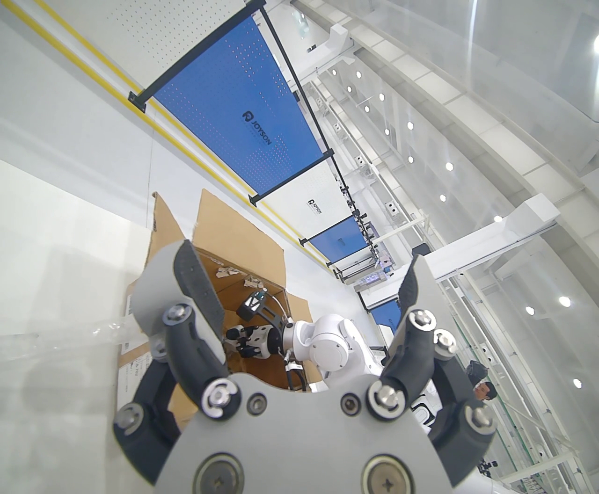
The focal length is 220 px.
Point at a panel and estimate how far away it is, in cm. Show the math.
Pixel: (238, 117)
Edges: (201, 54), (295, 172)
Span in the image = √((295 − 201)² + (172 − 54)²) = 151 px
Real span ≈ 136.9 cm
Distance from the camera = focal length × real span / span in the image = 220 × 136.9 / 151 = 199.5 cm
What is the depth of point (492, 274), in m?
7.67
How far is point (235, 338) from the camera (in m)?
0.50
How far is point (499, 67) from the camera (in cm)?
586.9
